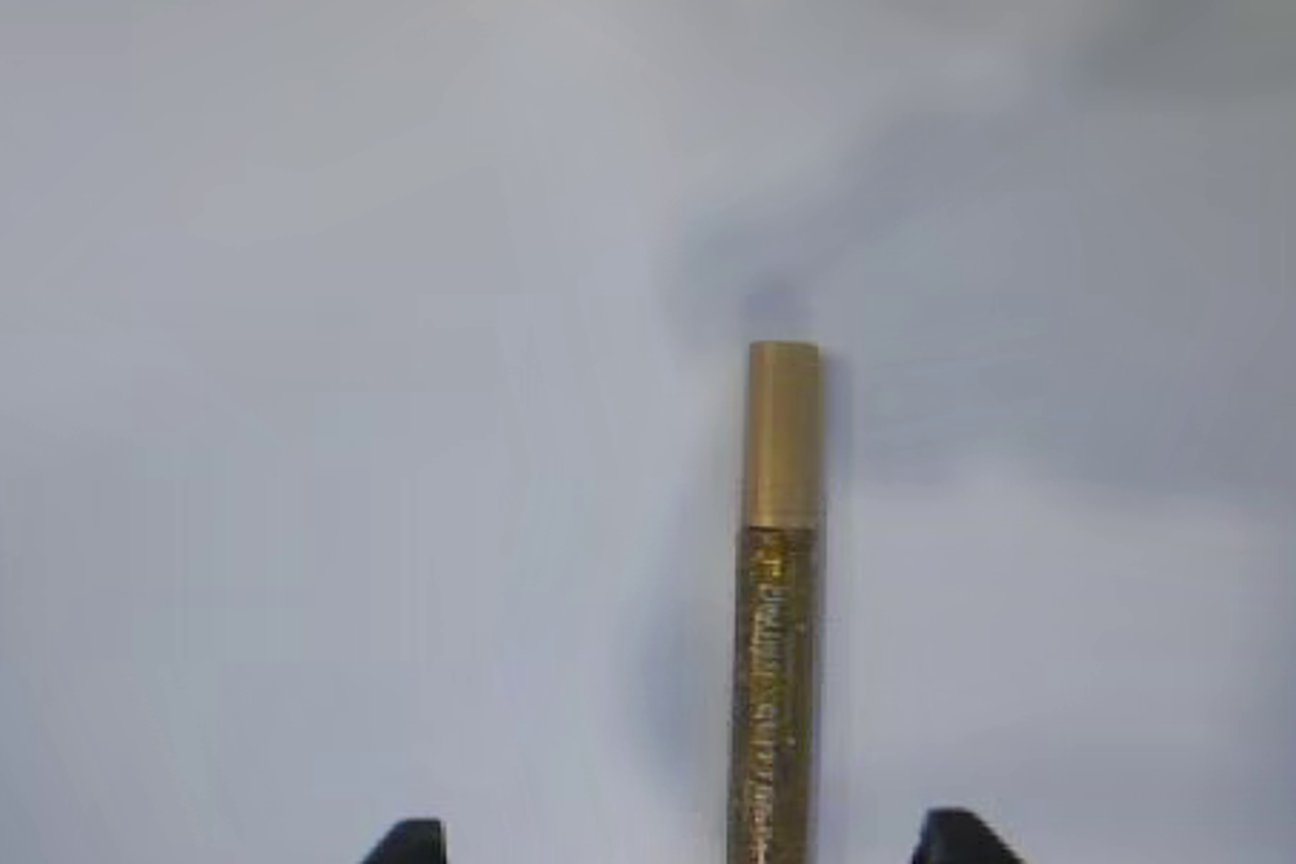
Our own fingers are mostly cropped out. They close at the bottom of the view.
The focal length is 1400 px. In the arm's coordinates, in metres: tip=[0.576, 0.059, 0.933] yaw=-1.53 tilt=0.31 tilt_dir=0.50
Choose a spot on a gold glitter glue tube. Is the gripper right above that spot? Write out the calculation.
Gold glitter glue tube: at (779, 536)
Spot straight below the gripper: (761, 603)
Gap right in the picture ≈ 0.002 m
Gap up in the picture ≈ 0.012 m
Picture right, in the arm's axes = (cos(yaw), sin(yaw)) = (cos(-1.53), sin(-1.53)) = (0.041, -0.999)
Picture up, in the arm's axes = (-sin(yaw), cos(yaw)) = (0.999, 0.041)
Move = gap right × picture right + gap up × picture up = 0.002 × (0.041, -0.999) + 0.012 × (0.999, 0.041) = (0.012, -0.002) m
Target = tip + move = (0.576, 0.059) + (0.012, -0.002) = (0.588, 0.057) m
Length of the move = √(0.012² + (-0.002)²) = 0.012 m
Lined up (within 0.02 m)? 0.012 < 0.02, so yes
